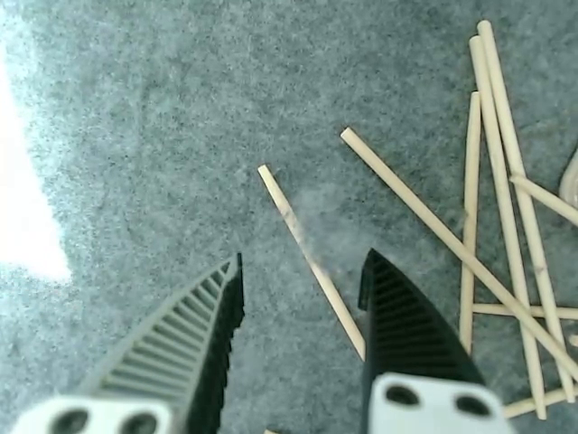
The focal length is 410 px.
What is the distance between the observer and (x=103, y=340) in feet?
0.619

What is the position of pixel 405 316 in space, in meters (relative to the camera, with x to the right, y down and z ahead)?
(0.029, 0.024, 0.101)

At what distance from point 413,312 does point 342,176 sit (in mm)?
90

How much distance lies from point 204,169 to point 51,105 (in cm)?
6.8

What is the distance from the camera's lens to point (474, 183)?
0.606 ft

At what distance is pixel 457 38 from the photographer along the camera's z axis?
0.575ft

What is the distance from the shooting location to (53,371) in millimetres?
190

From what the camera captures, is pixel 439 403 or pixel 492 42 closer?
pixel 439 403

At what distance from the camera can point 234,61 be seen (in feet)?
0.568

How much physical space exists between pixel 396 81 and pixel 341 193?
5.4cm

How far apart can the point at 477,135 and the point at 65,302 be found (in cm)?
19.9

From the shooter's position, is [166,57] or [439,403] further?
[166,57]

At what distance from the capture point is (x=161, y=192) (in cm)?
18.0

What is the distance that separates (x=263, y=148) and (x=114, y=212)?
71 millimetres

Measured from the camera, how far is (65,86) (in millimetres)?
171

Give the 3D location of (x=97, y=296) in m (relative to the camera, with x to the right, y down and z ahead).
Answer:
(-0.086, 0.034, 0.185)

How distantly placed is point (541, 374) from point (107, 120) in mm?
233

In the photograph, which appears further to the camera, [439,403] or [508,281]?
[508,281]

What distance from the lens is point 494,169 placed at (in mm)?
183

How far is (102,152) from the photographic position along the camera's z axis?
17.6cm

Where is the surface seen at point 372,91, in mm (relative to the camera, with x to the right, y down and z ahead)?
(36, -56, 177)
